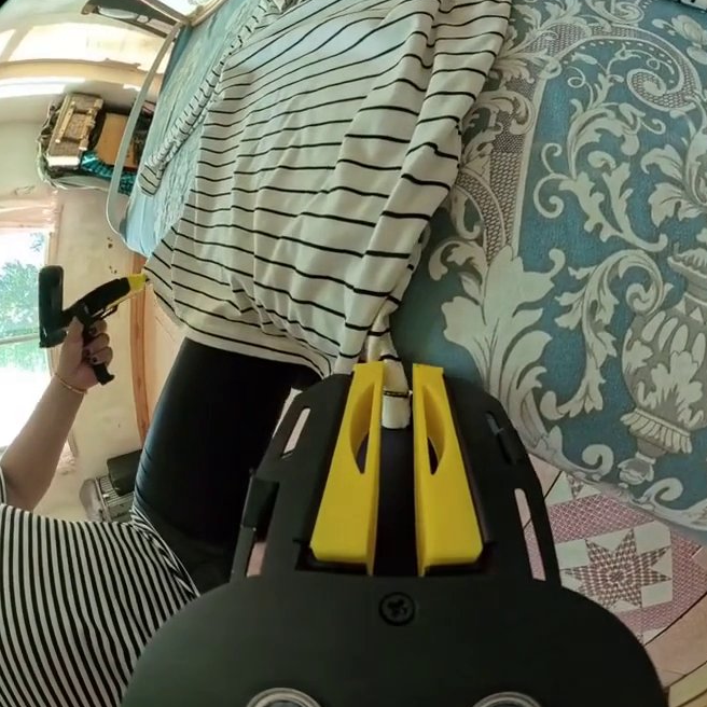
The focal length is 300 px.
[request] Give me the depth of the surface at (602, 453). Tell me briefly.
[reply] Depth: 128 mm.
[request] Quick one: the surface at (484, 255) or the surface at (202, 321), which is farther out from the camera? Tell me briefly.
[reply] The surface at (202, 321) is further away.
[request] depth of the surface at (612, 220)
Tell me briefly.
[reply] 121 mm, roughly.
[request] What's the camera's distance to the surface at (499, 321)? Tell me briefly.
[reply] 166 mm, roughly.
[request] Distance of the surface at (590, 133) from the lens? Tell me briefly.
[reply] 121 mm, roughly.
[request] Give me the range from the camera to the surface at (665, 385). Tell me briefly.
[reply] The surface at (665, 385) sits about 104 mm away.
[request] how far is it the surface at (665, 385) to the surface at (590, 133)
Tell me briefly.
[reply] Estimated: 158 mm.
